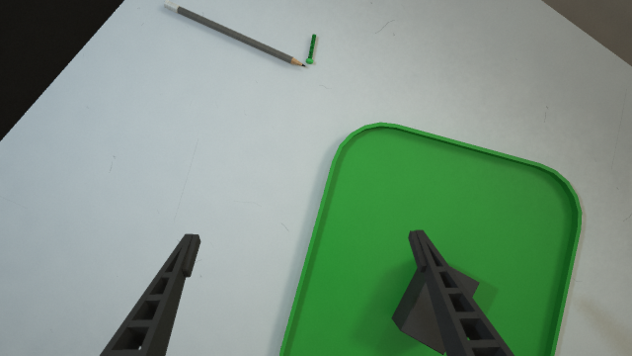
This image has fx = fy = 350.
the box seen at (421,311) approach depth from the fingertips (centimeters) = 5.0
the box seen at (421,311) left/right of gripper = right
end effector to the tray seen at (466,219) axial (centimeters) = 12.2
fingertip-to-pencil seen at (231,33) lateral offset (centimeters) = 6.6 to the left
